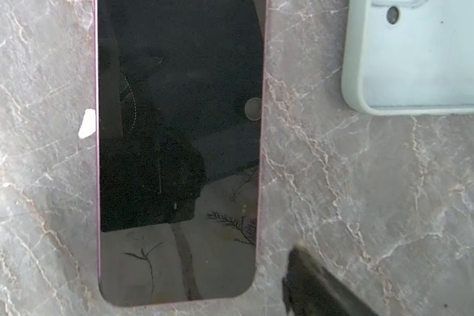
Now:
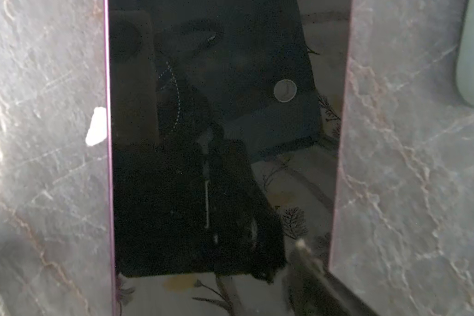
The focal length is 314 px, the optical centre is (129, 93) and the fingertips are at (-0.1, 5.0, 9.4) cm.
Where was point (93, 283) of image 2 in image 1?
[82, 246]
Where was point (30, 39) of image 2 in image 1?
[38, 58]
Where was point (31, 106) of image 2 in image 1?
[38, 108]
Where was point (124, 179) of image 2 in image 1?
[108, 162]
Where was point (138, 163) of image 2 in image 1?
[118, 150]
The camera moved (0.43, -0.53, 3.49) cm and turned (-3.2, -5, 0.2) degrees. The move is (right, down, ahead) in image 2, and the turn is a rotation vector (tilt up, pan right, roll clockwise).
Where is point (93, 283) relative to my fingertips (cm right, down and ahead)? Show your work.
Same point in image 1: (82, 246)
Lens distortion: small
With the camera's turn undone = (82, 246) rotated by (3.2, 5, -0.2) degrees = (111, 224)
Parallax in y = 224 - 283 = -59 px
Pixels from centre = 224 - 93 = 131 px
Depth = (focal length * move down - pixels from centre * move ahead) / parallax = (314 * (-0.53) - 131 * 3.49) / (-59) = (-166.42 - 457.19) / (-59) = -623.61 / (-59) = 10.6 cm
Right of the camera ≈ -1.2 cm
Down from the camera ≈ 6.0 cm
Offset = (right, down, depth) - fingertips = (-1.2, 6.0, 10.6) - (-0.1, 5.0, 9.4) = (-1.1, 1.0, 1.2) cm
Between the fingers? maybe
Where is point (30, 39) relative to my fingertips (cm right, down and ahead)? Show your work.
Same point in image 1: (38, 58)
Lens distortion: small
With the camera's turn undone = (38, 58) rotated by (3.2, 5, -0.2) degrees = (66, 41)
Parallax in x = 66 - 30 = 36 px
Pixels from centre = 66 - 129 = -63 px
Depth = (focal length * move right - pixels from centre * move ahead) / parallax = (314 * 0.43 - (-63) * 3.49) / 36 = (135.02 - (-219.87)) / 36 = 354.89 / 36 = 9.9 cm
Right of the camera = (x - centre x) * depth / focal length = (30 - 129) * 9.9 / 314 = -3.1 cm
Down from the camera = (y - centre y) * depth / focal length = (39 - 93) * 9.9 / 314 = -1.7 cm
Offset = (right, down, depth) - fingertips = (-3.1, -1.7, 9.9) - (-0.1, 5.0, 9.4) = (-3.0, -6.7, 0.5) cm
Between the fingers? no
